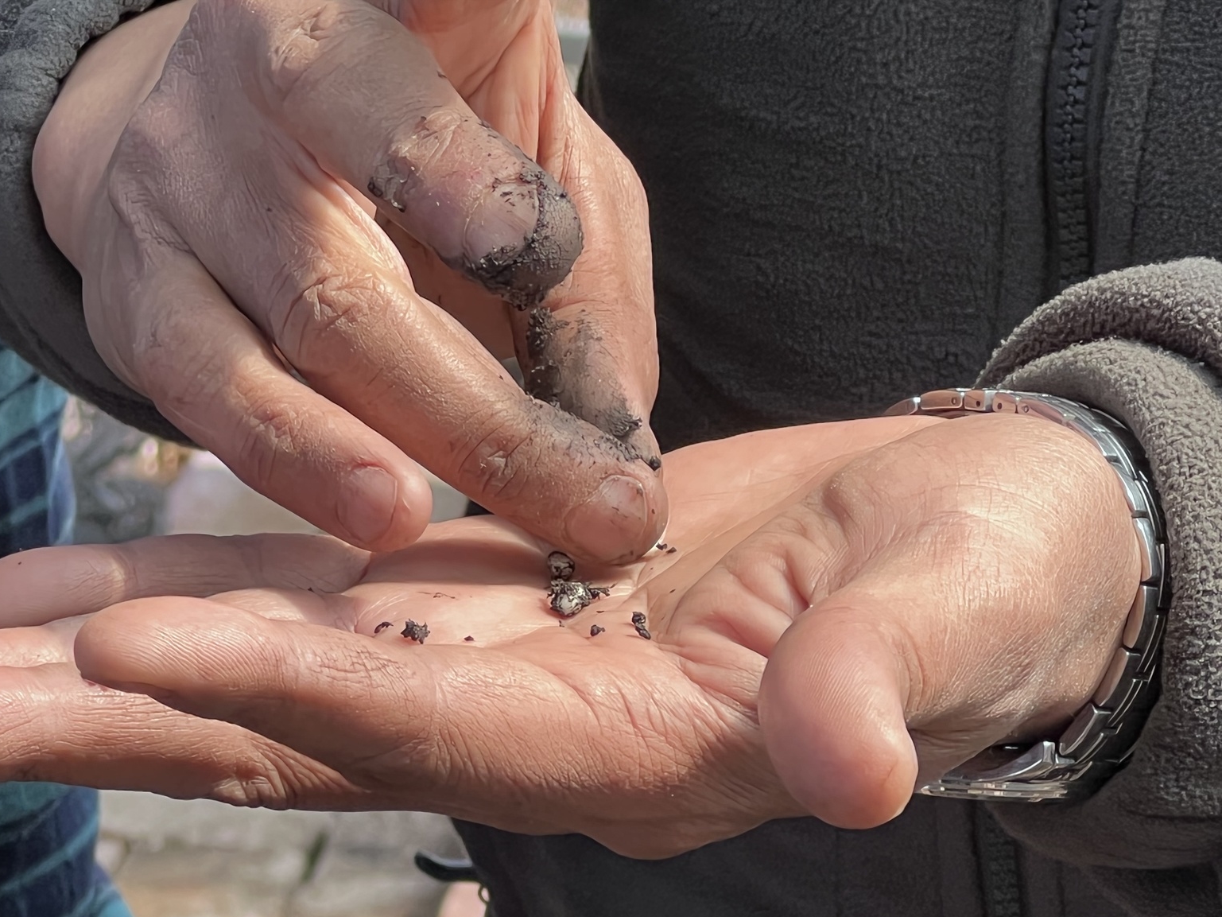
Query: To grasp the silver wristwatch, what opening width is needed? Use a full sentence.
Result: The width of the silver wristwatch is 58 mm.
